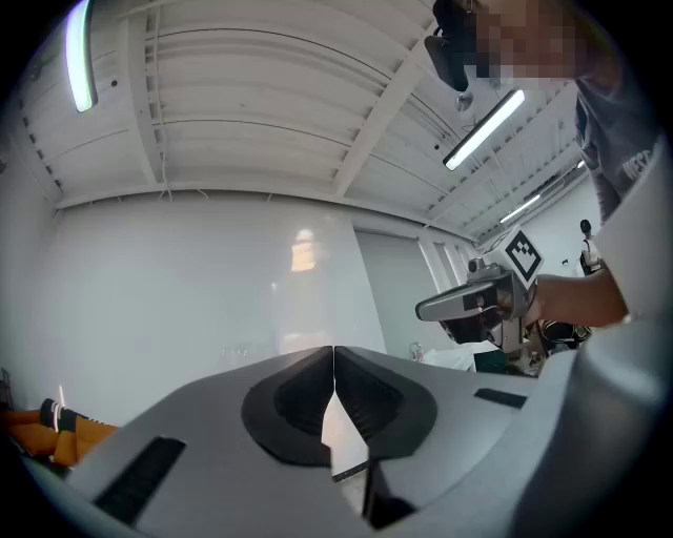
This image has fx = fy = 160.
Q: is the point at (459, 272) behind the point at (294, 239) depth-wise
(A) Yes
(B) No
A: (A) Yes
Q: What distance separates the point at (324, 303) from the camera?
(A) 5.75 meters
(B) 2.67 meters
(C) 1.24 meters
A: (C) 1.24 meters
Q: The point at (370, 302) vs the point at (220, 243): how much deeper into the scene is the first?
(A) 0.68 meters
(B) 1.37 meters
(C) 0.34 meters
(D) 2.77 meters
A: (C) 0.34 meters
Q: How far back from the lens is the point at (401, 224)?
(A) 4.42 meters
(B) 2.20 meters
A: (B) 2.20 meters
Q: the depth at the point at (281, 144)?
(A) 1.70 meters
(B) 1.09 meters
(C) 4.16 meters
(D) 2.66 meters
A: (B) 1.09 meters
